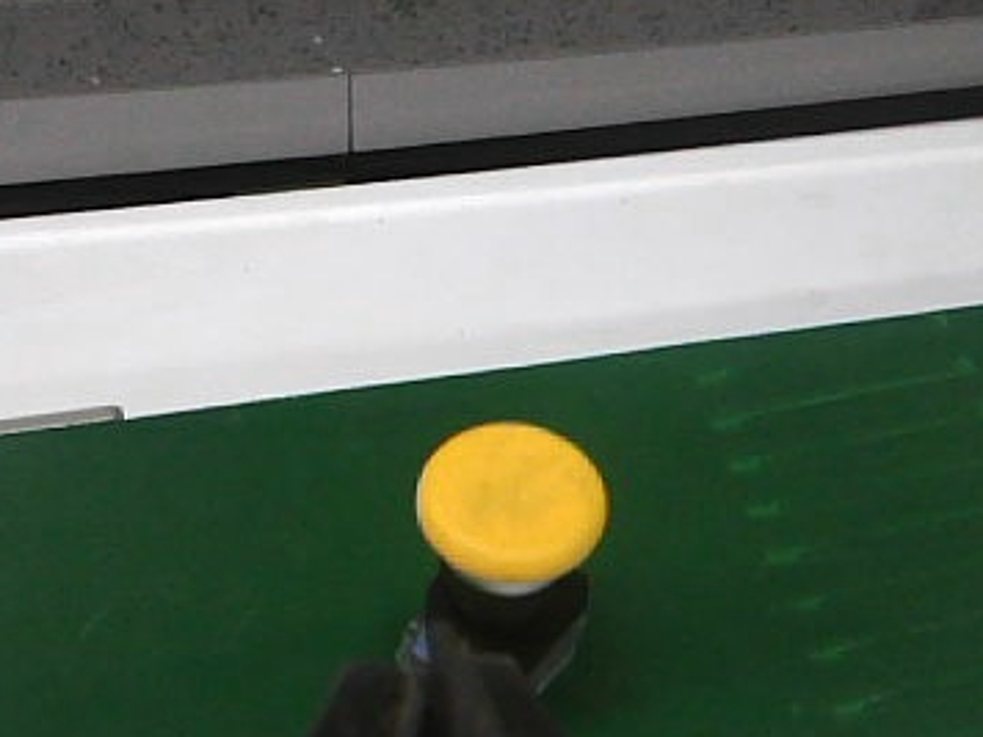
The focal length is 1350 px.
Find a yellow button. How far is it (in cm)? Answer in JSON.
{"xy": [512, 500], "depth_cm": 27.8}
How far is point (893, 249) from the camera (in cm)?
51.0
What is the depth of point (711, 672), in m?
0.328
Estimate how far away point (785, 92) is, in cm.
53.8
